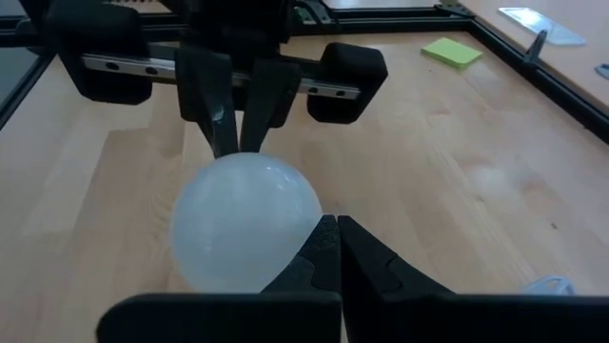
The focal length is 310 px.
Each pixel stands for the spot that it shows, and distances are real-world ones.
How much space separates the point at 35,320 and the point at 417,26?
2.199ft

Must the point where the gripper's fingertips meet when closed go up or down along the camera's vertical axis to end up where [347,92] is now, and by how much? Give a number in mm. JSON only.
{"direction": "up", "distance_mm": 74}

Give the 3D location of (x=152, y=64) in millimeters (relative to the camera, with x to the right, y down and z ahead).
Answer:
(-90, -63, 180)

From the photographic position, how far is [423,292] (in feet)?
0.189

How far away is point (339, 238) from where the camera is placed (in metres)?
0.085

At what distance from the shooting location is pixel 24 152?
0.330 m

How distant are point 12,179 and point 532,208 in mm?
521

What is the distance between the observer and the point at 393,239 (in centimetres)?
27.9

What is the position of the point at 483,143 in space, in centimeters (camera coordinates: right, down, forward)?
(21.6, -3.6, 37.8)

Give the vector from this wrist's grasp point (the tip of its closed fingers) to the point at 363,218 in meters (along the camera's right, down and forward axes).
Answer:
(0.042, 0.024, 0.184)

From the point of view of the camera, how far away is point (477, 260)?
269 mm

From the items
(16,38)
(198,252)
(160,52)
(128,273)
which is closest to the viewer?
(198,252)

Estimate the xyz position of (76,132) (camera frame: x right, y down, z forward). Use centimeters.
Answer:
(-26.7, -4.6, 35.5)

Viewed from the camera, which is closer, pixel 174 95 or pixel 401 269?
pixel 401 269

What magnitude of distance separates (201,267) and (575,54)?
738 mm

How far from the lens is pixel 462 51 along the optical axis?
1.742ft

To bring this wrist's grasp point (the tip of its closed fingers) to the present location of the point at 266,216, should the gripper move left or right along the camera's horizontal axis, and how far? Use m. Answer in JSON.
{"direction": "left", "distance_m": 0.025}

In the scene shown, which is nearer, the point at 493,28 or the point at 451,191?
the point at 451,191

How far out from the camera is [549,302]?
0.116 ft

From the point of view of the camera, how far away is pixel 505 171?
1.134ft

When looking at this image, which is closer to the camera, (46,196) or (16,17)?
(46,196)

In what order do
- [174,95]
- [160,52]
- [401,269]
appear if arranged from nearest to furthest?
[401,269] < [160,52] < [174,95]

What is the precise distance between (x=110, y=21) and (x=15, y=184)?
25.1 cm

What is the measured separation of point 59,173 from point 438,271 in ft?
1.233

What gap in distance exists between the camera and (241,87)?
19.8 cm

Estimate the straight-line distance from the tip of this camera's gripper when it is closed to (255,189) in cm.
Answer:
3.3

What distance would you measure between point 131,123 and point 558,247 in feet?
1.539
